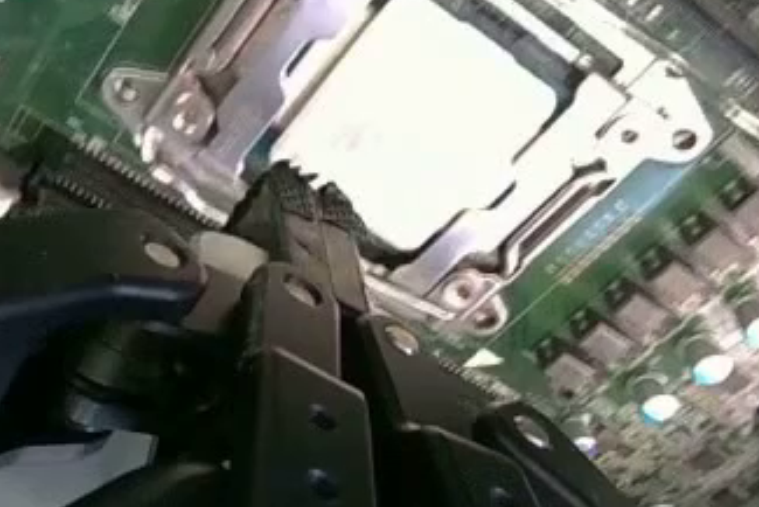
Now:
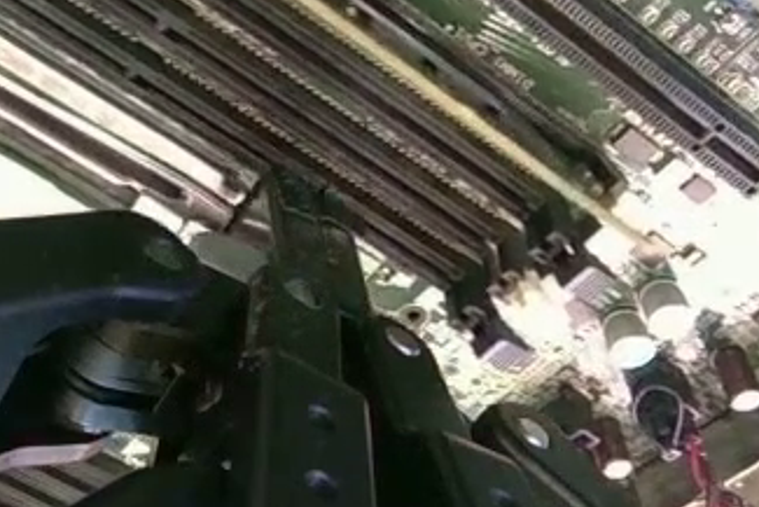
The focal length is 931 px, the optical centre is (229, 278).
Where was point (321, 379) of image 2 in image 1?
on the gripper
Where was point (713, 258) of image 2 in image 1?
out of view
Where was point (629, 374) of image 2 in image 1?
out of view
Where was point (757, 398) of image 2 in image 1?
out of view
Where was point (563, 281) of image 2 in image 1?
out of view
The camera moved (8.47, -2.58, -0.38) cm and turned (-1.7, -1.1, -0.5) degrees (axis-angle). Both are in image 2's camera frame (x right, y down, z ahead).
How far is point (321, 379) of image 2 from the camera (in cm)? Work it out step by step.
Match in image 1: it moves with the camera, so can't triangulate
Estimated depth: about 9.8 cm
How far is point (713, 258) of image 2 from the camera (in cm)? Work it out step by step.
Match in image 1: out of view, so can't triangulate
Estimated depth: about 16.9 cm
